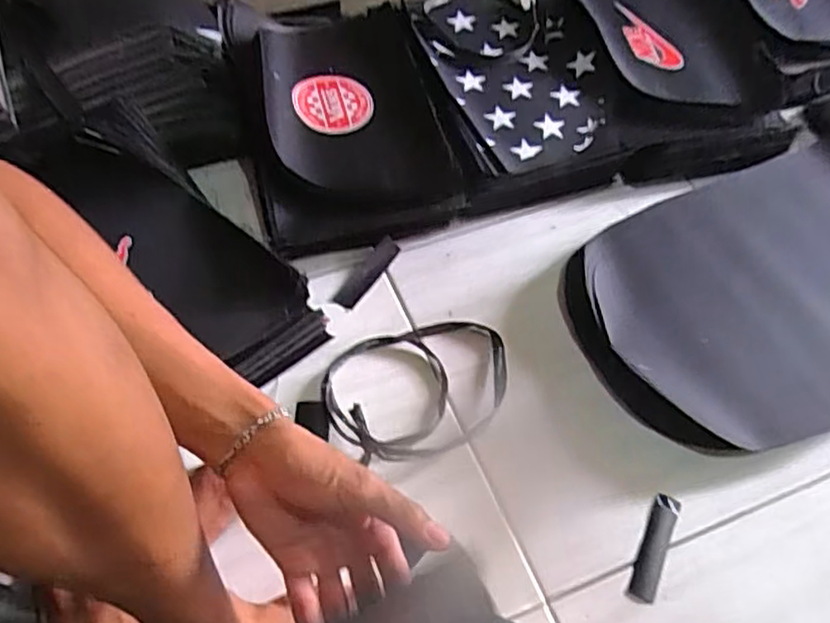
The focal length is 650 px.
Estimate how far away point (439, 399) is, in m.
0.632
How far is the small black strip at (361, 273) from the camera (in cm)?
71.2
